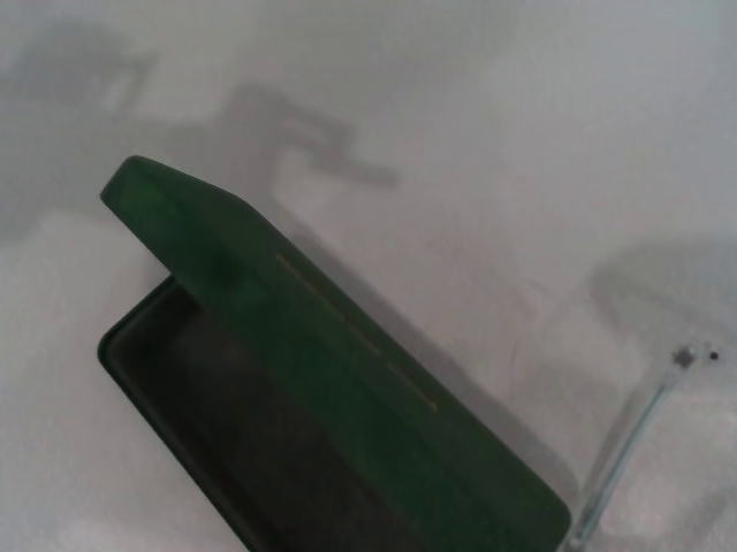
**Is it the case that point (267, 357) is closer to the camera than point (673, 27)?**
Yes

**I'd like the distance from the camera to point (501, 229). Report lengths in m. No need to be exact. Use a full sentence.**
The distance between the lens and point (501, 229) is 0.26 metres.

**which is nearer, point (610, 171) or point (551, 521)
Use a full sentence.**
In the comparison between point (610, 171) and point (551, 521), the closer to the camera is point (551, 521).

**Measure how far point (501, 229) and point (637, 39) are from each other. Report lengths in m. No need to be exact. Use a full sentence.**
The estimated distance from point (637, 39) to point (501, 229) is 0.10 metres.

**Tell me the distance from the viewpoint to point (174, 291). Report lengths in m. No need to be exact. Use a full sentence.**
The photo places point (174, 291) at a depth of 0.28 metres.

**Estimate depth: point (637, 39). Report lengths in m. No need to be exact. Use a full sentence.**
The estimated depth of point (637, 39) from the camera is 0.28 metres.

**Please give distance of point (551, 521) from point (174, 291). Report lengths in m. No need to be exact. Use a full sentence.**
Point (174, 291) lies at a distance from point (551, 521) of about 0.17 metres.

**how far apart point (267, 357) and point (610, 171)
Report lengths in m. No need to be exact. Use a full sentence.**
The actual distance between point (267, 357) and point (610, 171) is close to 0.15 metres.

